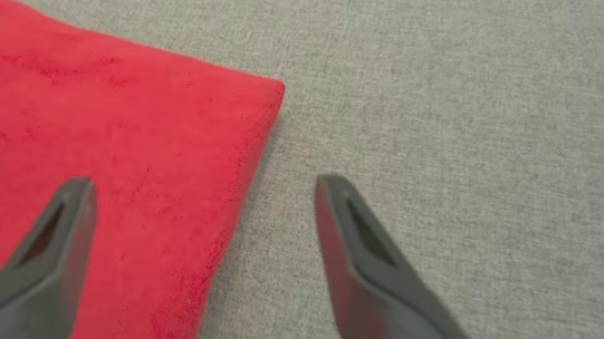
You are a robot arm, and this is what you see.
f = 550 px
Query: I want to know how far the spot at (x=255, y=282) is from the camera. [mm] Tell me briefly.
Result: Roughly 182 mm.
Query: Camera-to-spot at (x=479, y=125) range, in mm? Tell me briefly.
Result: It's about 227 mm away.
Query: Less than 300 mm between the lens and the spot at (x=80, y=136)? (Y/N)
Result: Y
Query: Range to the spot at (x=468, y=252), in mm? Tell me briefly.
Result: It's roughly 192 mm from the lens.
Query: I want to know how far the spot at (x=195, y=182) is from the camera. [mm] Tell me briefly.
Result: Approximately 181 mm.
Query: Seen from the camera, which is farther off, the spot at (x=306, y=146) or the spot at (x=235, y=195)? Tell me briefly.
Result: I'd go with the spot at (x=306, y=146).
